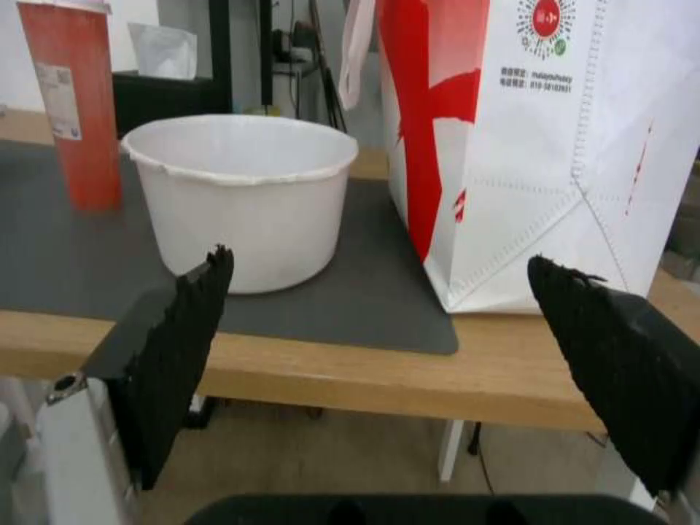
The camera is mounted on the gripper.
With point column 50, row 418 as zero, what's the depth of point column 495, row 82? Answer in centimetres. 21.9cm
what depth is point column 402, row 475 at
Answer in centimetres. 118.4cm
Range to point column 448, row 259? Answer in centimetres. 32.0cm
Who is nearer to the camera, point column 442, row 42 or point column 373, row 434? Point column 442, row 42
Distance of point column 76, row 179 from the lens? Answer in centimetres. 42.4cm
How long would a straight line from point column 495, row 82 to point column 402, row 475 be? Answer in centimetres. 111.2cm
